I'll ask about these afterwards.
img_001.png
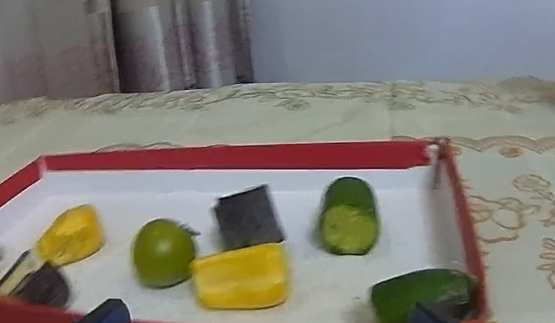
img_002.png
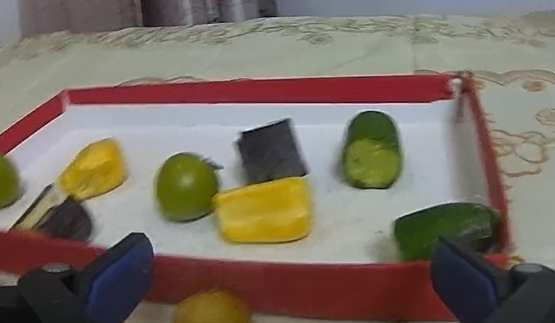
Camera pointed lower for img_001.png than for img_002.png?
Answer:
no
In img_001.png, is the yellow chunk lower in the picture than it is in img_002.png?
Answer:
yes
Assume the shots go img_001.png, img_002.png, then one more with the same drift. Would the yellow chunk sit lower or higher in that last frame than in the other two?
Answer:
higher
